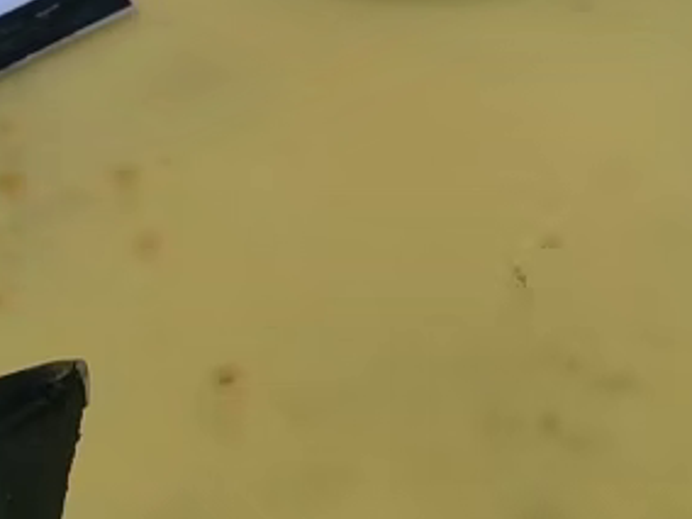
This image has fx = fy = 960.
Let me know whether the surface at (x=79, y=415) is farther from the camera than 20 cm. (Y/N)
N

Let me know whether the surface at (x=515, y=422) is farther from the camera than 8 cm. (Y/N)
Y

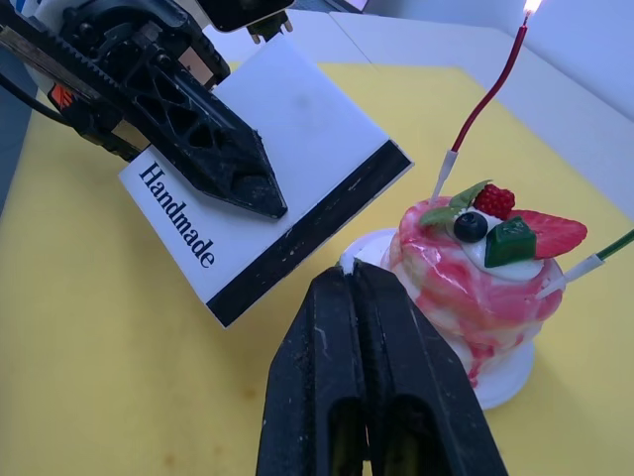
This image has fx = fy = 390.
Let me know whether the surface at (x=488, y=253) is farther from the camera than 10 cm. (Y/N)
Y

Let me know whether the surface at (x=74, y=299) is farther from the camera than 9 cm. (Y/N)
Y

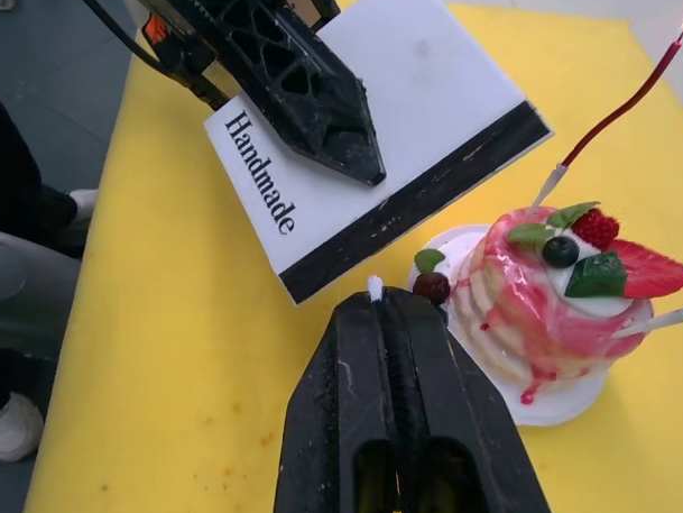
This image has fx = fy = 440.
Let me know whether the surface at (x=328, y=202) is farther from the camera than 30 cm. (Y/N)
N

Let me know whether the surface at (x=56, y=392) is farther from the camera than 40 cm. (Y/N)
N

